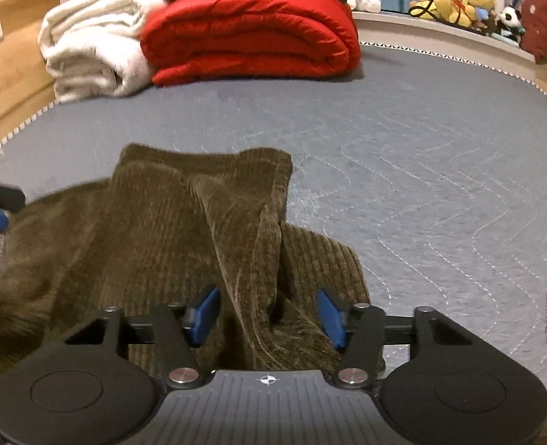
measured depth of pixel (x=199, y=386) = 5 centimeters.
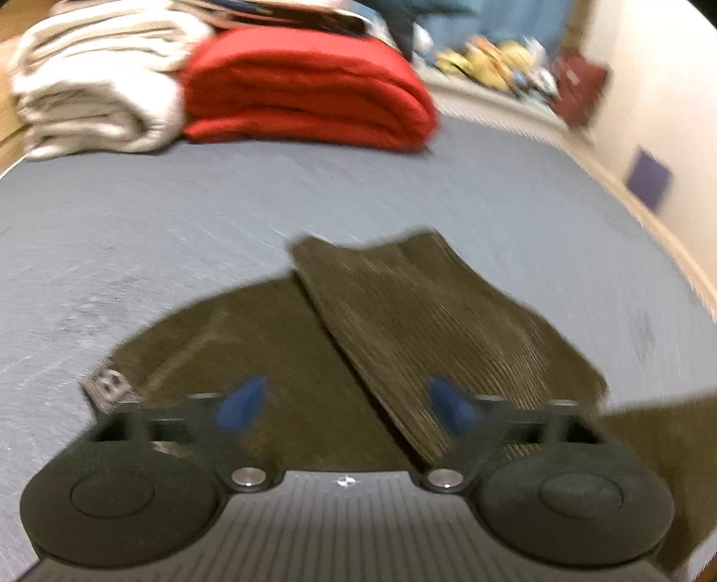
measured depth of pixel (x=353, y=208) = 50 centimeters.
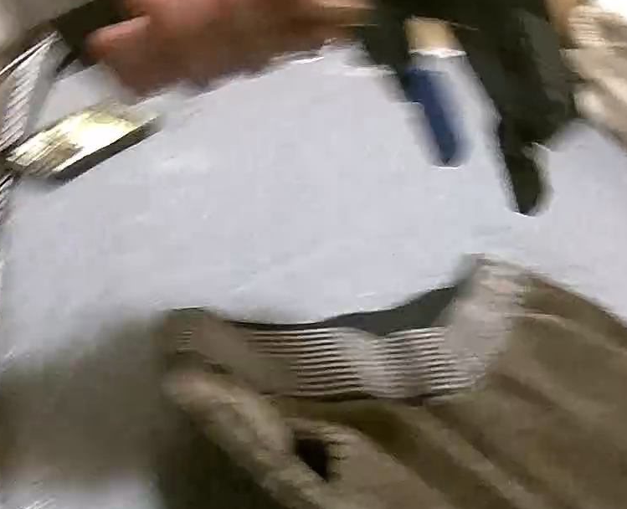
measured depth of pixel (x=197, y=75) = 20 centimeters.
